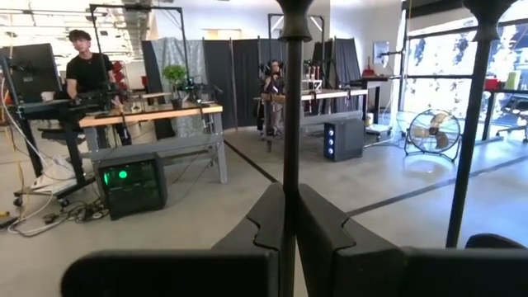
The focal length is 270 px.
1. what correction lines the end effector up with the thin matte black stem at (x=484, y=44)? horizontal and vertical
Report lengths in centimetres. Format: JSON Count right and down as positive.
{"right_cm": 9.6, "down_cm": -6.0}
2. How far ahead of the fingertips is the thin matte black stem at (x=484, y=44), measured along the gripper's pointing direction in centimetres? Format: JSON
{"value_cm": 4.2}
